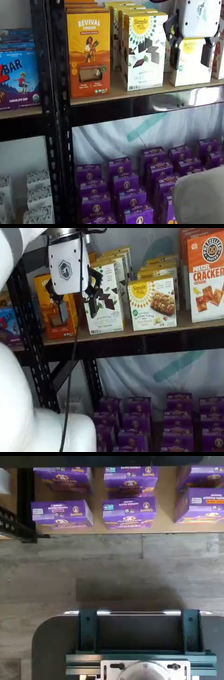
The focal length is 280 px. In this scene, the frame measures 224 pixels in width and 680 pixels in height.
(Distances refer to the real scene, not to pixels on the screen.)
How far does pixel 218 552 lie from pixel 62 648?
24.69 inches

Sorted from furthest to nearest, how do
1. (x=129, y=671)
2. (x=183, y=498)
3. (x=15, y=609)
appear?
(x=15, y=609)
(x=183, y=498)
(x=129, y=671)

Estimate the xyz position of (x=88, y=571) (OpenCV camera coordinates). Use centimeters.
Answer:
(-8.6, 1.4, 100.3)

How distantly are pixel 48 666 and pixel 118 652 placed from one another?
0.178 meters

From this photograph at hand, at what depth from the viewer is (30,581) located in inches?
39.93

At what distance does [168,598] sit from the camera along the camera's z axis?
0.986m

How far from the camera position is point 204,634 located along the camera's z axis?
65.5 centimetres

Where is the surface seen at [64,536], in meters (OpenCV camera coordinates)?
(-0.170, -0.110, 1.009)

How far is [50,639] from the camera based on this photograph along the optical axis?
2.190 feet

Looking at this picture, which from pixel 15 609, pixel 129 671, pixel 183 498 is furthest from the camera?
pixel 15 609

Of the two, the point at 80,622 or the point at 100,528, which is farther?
the point at 100,528

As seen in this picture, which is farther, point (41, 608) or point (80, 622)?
point (41, 608)

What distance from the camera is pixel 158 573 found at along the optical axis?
0.989 meters

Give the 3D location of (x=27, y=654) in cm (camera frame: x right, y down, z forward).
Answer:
(-30.2, 30.9, 101.4)

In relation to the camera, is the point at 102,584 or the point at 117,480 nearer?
the point at 117,480

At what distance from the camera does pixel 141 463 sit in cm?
33.0

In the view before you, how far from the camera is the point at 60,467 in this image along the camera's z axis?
0.345 metres

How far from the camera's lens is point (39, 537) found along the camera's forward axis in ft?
3.280

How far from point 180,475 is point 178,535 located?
220 millimetres

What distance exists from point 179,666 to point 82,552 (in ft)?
1.819

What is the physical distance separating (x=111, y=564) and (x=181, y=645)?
0.426m

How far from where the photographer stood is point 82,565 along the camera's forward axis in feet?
3.295

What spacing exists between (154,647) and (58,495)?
0.582 m
